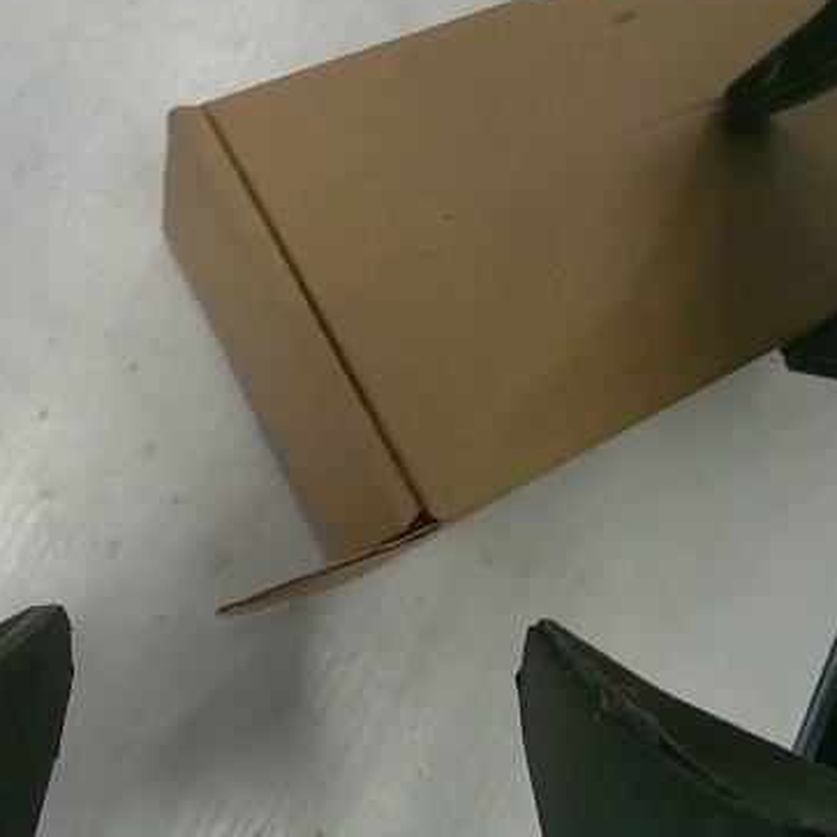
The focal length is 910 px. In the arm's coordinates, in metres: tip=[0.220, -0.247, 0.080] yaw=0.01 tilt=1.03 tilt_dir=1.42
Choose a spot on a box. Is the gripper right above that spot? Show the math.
Box: at (472, 243)
Going straight down, the gripper lands at: (229, 639)
Error right in the picture ≈ 0.037 m
Error up in the picture ≈ 0.076 m
Picture right, in the arm's axes = (cos(yaw), sin(yaw)) = (cos(0.01), sin(0.01)) = (1.000, 0.010)
Picture up, in the arm's axes = (-sin(yaw), cos(yaw)) = (-0.010, 1.000)
Move = error right * picture right + error up * picture up = 0.037 * (1.000, 0.010) + 0.076 * (-0.010, 1.000) = (0.036, 0.076) m
Goal = tip + move = (0.220, -0.247) + (0.036, 0.076) = (0.256, -0.171) m
Distance to move = sqrt(0.036^2 + 0.076^2) = 0.084 m
Lined up (within 0.02 m)? 0.084 >= 0.02, so no
